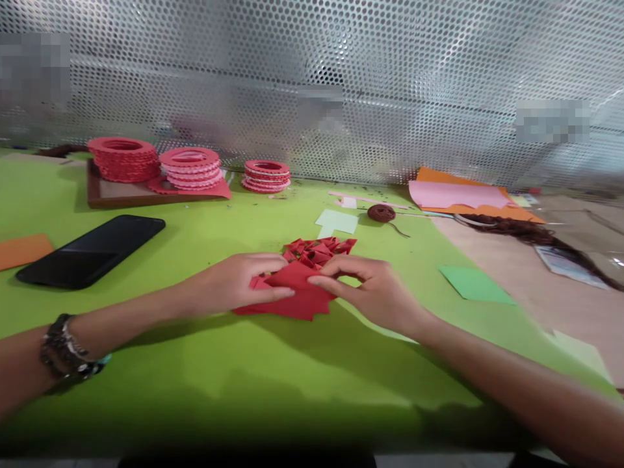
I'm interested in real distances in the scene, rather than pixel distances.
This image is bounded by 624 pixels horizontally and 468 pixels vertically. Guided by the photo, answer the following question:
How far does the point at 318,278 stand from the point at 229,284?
0.265ft

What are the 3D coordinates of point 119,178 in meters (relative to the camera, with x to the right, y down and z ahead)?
(-0.397, -0.152, 0.372)

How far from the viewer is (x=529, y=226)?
0.58 metres

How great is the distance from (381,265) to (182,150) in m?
0.50

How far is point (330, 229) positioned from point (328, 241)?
0.229 ft

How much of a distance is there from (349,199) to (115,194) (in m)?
0.52

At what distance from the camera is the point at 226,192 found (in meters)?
0.44

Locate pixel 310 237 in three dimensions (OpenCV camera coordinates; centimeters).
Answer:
(-0.4, 0.8, 37.4)

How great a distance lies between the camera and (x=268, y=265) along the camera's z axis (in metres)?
0.19

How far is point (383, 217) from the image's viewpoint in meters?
0.44

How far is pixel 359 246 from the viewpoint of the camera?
37.9cm

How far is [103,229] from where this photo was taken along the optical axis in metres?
0.27

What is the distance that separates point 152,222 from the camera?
0.30 metres

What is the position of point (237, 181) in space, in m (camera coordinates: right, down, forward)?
(-0.207, -0.192, 0.542)

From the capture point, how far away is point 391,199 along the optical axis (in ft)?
2.03

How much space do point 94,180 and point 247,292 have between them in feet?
1.51

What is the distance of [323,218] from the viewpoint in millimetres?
438

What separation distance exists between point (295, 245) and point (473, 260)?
1.087ft
